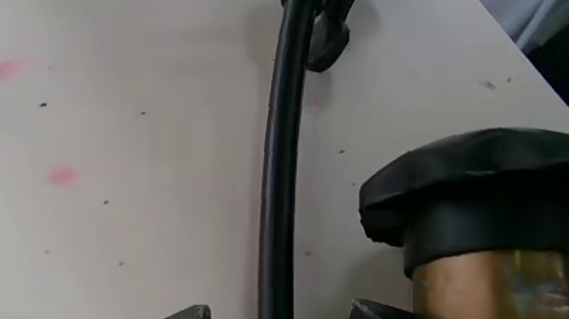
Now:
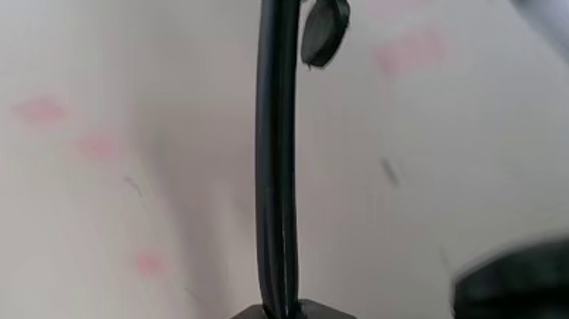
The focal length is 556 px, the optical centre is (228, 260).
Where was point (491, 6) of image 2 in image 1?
out of view
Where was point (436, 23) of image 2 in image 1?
out of view
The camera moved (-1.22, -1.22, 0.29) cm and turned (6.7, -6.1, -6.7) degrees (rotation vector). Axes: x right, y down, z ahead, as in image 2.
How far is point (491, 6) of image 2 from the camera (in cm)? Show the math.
Same point in image 1: out of view, so can't triangulate
Depth by eye ≈ 17.8 cm
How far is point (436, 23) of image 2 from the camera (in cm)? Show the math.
Same point in image 1: out of view, so can't triangulate
Depth by eye ≈ 17.5 cm
